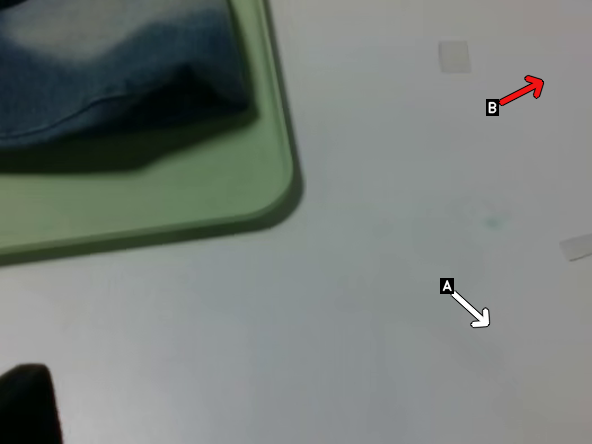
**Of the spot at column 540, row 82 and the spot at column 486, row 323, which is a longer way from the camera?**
the spot at column 540, row 82

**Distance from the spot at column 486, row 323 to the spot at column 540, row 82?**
18.2 cm

